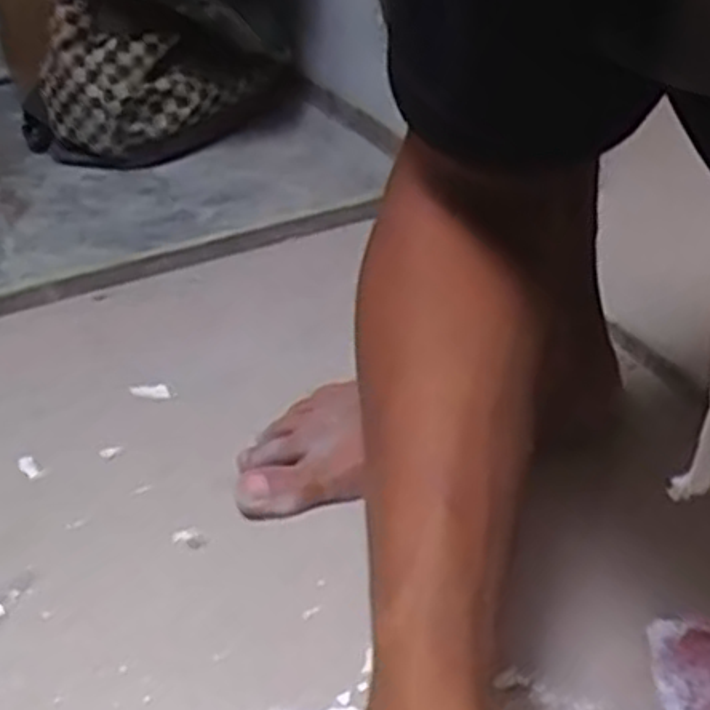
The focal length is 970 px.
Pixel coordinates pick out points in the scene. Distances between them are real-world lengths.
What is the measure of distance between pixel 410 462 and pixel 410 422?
1.6 cm

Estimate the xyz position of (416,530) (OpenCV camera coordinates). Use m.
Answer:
(0.022, 0.061, 0.343)

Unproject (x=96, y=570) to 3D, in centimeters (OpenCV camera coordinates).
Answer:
(-15.0, 12.5, 57.3)

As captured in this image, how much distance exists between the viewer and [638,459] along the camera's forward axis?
67.1cm

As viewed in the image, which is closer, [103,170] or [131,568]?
[131,568]

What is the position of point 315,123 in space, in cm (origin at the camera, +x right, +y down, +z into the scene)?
(-4.8, -28.2, 117.8)

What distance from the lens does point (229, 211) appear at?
38.42 inches

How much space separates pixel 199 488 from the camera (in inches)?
24.61

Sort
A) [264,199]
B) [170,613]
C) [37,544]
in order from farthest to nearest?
[264,199] → [37,544] → [170,613]

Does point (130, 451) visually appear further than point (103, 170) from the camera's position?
No

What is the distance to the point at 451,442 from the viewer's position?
36.0 centimetres

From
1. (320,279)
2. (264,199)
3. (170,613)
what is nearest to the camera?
(170,613)

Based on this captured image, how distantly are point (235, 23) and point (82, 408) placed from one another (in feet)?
1.747

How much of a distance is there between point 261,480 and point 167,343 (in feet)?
0.745

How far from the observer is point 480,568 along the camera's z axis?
1.120 ft

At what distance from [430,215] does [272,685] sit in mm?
250

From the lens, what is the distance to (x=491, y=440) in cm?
37.1

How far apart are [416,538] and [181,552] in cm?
27.6

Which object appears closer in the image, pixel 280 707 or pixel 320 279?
pixel 280 707

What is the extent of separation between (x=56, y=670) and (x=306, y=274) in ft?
1.433

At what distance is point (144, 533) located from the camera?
59.6 cm

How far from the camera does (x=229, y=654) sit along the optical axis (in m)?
0.514

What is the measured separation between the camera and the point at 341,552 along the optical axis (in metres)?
0.556
